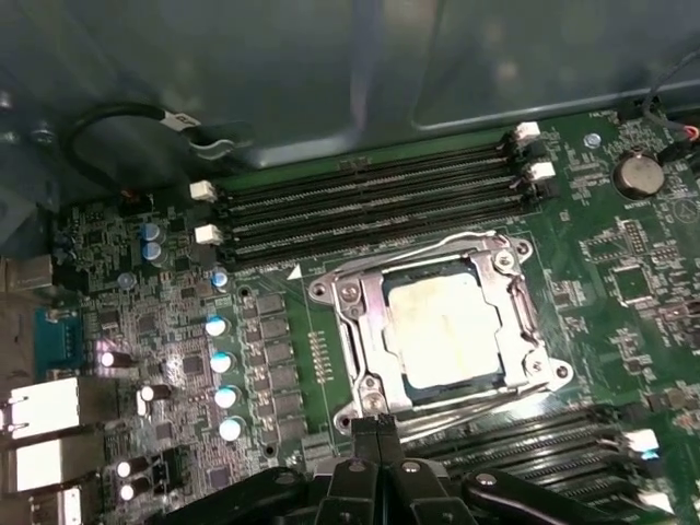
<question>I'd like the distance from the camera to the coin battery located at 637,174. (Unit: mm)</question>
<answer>The coin battery located at 637,174 sits about 202 millimeters away.</answer>
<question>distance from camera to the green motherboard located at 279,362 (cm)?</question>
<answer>Roughly 17.9 centimeters from the viewpoint.</answer>
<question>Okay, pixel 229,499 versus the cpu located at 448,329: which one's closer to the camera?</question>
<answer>Pixel 229,499 is closest.</answer>
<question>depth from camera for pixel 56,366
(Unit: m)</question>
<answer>Its depth is about 0.174 meters.</answer>
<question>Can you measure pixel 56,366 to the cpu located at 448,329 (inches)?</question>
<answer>Around 6.3 inches.</answer>
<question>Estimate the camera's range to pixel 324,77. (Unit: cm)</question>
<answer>Its depth is about 15.9 centimeters.</answer>
